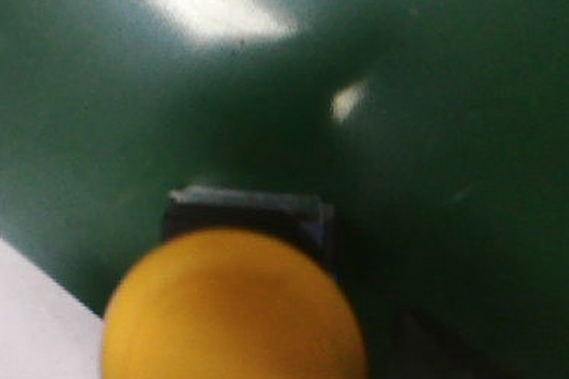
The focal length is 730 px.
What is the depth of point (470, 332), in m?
0.170
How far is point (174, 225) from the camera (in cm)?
13.8
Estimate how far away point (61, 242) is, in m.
0.181
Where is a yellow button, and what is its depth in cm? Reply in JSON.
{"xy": [236, 359], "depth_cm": 10.2}
